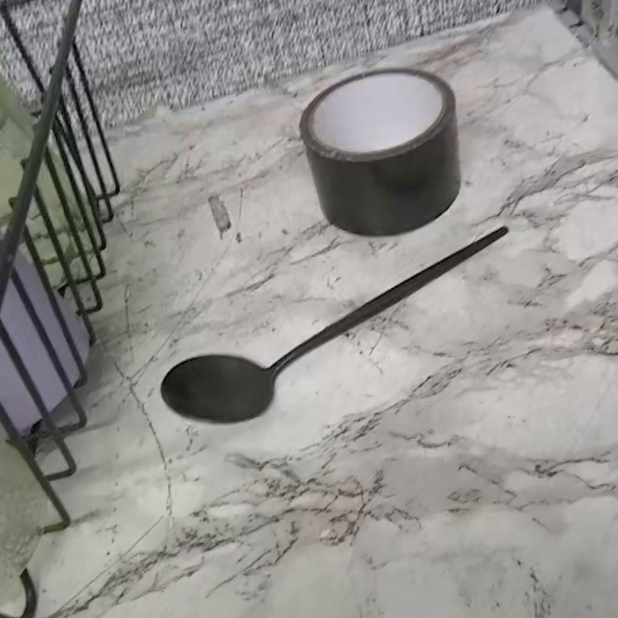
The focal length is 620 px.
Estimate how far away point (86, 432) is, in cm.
32.3
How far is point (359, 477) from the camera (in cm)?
28.2
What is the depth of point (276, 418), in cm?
30.9
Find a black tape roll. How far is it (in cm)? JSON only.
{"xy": [379, 124], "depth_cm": 40.2}
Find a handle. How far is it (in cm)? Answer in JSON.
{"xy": [386, 299], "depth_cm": 34.0}
